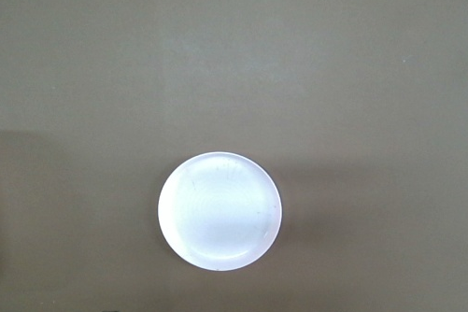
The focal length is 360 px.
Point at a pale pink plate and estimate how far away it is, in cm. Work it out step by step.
Position in the image: (219, 210)
Edges: (158, 212), (282, 212)
Size in pixels = 282 − 158 = 124 px
Actual size ≈ 18.7 cm
Depth = focal length × actual size ÷ size in pixels = 360 × 18.7 ÷ 124 = 54.3 cm
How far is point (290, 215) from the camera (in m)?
0.563
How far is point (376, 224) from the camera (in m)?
0.568
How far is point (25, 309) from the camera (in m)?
0.589
